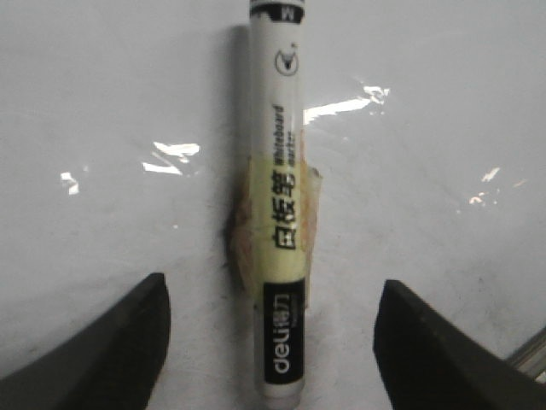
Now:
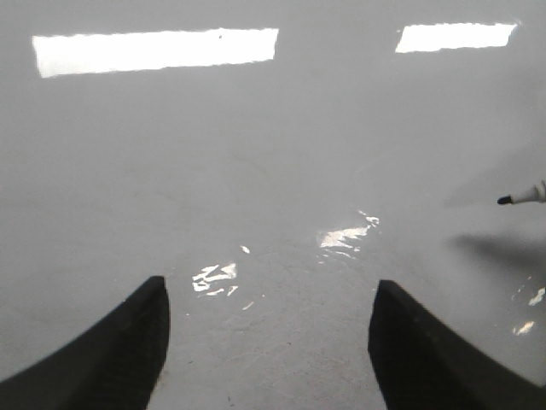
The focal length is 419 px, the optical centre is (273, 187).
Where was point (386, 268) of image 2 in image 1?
[386, 170]
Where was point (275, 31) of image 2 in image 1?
out of view
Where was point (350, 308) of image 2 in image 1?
[327, 234]
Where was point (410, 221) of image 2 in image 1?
[430, 95]
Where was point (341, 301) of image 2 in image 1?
[314, 225]
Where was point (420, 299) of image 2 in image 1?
[430, 214]
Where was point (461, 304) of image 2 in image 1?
[484, 218]
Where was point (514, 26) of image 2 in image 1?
out of view
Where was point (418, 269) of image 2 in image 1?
[433, 170]
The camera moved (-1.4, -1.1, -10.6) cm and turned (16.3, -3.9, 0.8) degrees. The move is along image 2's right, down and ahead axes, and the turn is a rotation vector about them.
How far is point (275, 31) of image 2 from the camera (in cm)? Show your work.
Same point in image 1: out of view, so can't triangulate
Estimated depth ≈ 25.8 cm
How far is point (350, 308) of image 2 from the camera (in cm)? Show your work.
Same point in image 1: (327, 234)
Lens distortion: small
Without the rotation = (327, 234) rotated by (-16.3, 3.9, -0.8) degrees = (363, 363)
Shift in y = 363 − 308 = 55 px
Pixels from centre = 363 − 187 = 176 px
Depth = (focal length × move down − pixels from centre × move ahead) / shift = (419 × (-1.1) − 176 × (-10.6)) / 55 = (-460.9 − (-1865.6)) / 55 = 1404.7 / 55 = 25.5 cm
